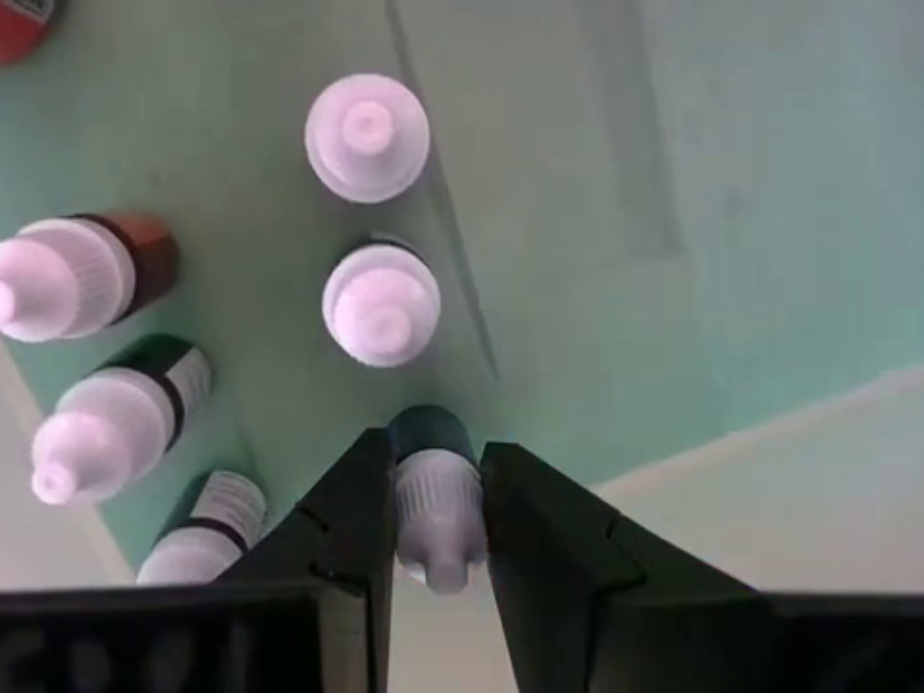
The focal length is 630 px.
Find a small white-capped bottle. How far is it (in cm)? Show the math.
Position in the image: (110, 430)
Edges: (87, 378), (151, 469)
Apparent size = √((151 - 87)² + (469 - 378)²) = 111 px
True size ≈ 1.7 cm
Distance = focal length · true size / apparent size = 630 · 1.7 / 111 = 9.6 cm
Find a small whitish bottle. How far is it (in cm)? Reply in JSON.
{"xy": [441, 545], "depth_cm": 9.1}
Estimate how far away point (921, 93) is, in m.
0.12
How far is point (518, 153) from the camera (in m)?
0.12
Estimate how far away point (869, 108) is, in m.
0.12
